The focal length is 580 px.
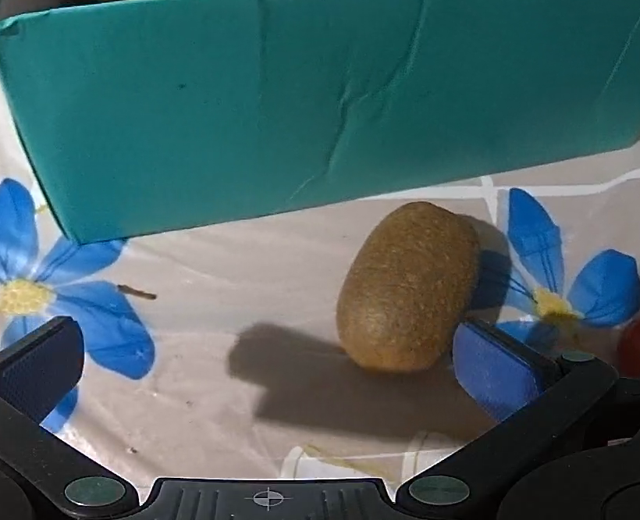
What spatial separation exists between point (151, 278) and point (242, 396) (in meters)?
0.057

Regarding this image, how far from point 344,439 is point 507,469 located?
0.127 meters

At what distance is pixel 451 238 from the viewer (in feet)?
0.644

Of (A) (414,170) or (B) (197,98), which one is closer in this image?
(B) (197,98)

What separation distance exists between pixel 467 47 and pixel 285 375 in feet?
0.415

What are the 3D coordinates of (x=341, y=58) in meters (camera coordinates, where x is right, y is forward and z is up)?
(0.007, 0.168, 0.060)

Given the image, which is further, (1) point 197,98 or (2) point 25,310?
(2) point 25,310

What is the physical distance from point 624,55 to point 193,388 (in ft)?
0.693

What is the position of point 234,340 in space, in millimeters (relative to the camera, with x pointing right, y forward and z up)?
(-30, 206, -29)

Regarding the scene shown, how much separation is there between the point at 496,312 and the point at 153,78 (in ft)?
0.497

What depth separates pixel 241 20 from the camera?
146 millimetres

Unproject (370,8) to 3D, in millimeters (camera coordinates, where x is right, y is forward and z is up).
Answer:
(15, 154, 70)

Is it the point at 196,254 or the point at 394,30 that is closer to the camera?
the point at 394,30

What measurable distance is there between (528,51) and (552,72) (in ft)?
0.068

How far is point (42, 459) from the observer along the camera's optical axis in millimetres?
67

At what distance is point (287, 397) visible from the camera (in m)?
0.197

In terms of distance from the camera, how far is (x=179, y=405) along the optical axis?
0.191m

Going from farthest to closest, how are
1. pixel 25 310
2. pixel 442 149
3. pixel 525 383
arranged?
pixel 442 149 → pixel 25 310 → pixel 525 383

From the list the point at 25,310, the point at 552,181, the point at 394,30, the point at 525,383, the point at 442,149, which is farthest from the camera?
the point at 552,181

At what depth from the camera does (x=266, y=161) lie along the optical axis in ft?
0.662

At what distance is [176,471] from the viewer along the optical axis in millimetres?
179

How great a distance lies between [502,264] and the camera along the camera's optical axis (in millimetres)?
233

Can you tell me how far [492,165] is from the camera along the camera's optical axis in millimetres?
250
